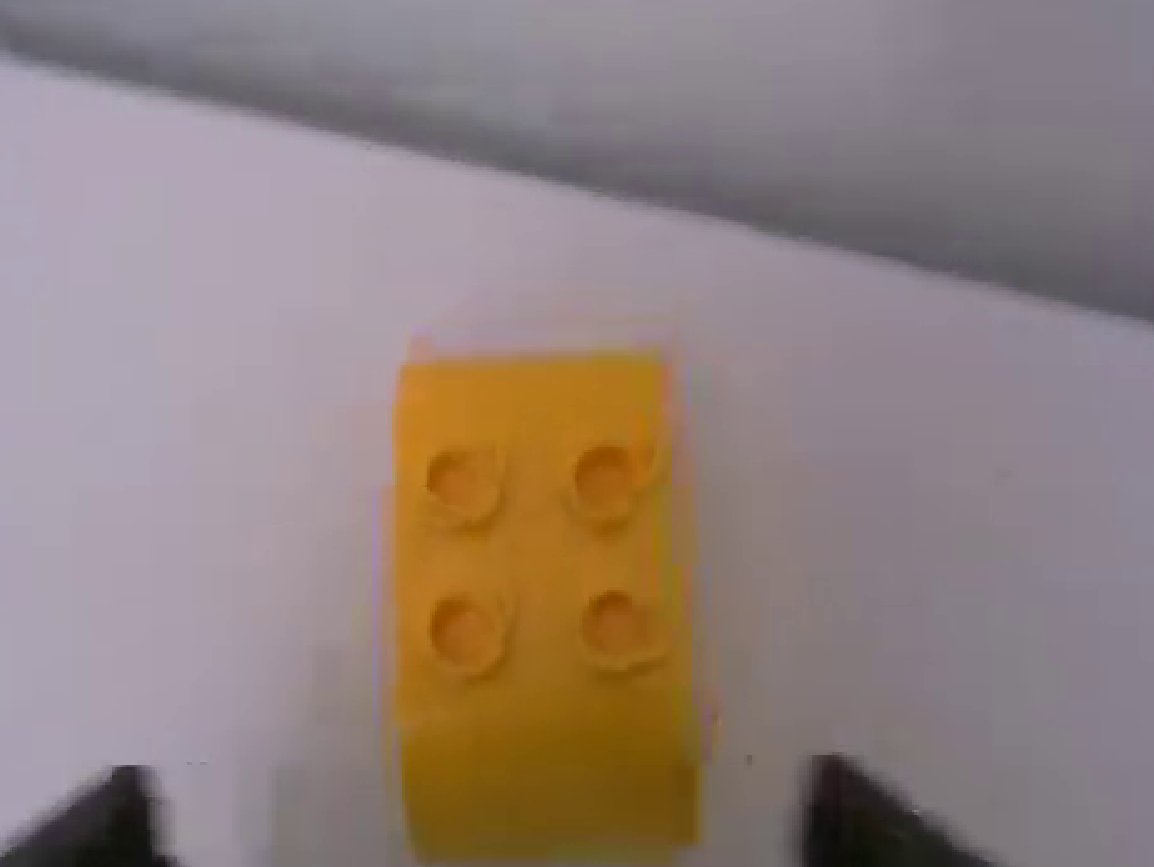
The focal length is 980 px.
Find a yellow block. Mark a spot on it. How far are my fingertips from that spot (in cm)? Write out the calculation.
Where the fingertips would meet: pixel (482, 815), depth: about 9.5 cm
Yellow block: pixel (548, 720), depth: about 10.3 cm
Forward = object depth - fingertip depth = 10.3 - 9.5 = 0.8 cm
Right of the fingertips: about 0.7 cm
Down from the fingertips: about -0.7 cm
Distance = sqrt(forward^2 + right^2 + down^2) = sqrt(0.8^2 + 0.7^2 + (-0.7)^2) = 1.3 cm
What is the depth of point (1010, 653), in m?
0.121
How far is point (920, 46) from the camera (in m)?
0.135
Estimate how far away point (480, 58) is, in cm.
16.2
